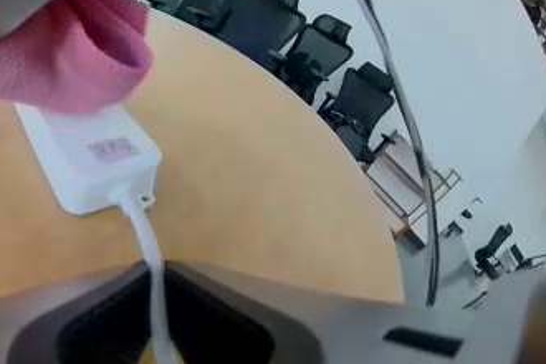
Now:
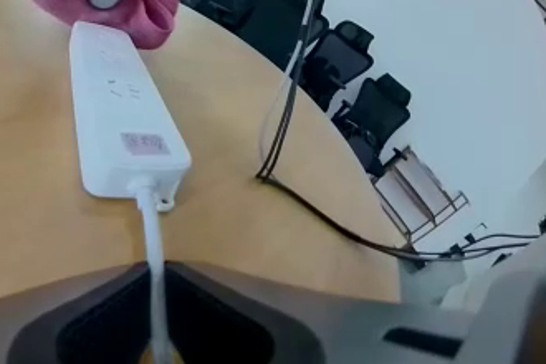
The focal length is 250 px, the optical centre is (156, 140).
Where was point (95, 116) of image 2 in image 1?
[66, 127]
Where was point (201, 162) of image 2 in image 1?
[169, 161]
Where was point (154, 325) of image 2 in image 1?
on the gripper
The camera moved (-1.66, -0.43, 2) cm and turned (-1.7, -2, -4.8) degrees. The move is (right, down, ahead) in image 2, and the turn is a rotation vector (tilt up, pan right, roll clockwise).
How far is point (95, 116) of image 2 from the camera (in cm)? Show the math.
Match in image 1: (66, 127)
Lens distortion: small
Corrected for the turn = (66, 127) rotated by (1.7, 2, 4.8) degrees = (77, 113)
Shift in x = 77 - 95 = -18 px
Pixels from centre = 77 - 156 = -79 px
Depth = (focal length · move right - pixels from centre · move ahead) / shift = (250 · (-1.66) - (-79) · 2) / (-18) = (-415 - (-158)) / (-18) = -257 / (-18) = 14.3 cm
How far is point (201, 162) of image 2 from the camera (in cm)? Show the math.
Match in image 1: (169, 161)
Lens distortion: small
Corrected for the turn = (169, 161) rotated by (1.7, 2, 4.8) degrees = (176, 155)
Shift in x = 176 - 201 = -25 px
Pixels from centre = 176 - 156 = 20 px
Depth = (focal length · move right - pixels from centre · move ahead) / shift = (250 · (-1.66) - 20 · 2) / (-25) = (-415 - 40) / (-25) = -455 / (-25) = 18.2 cm
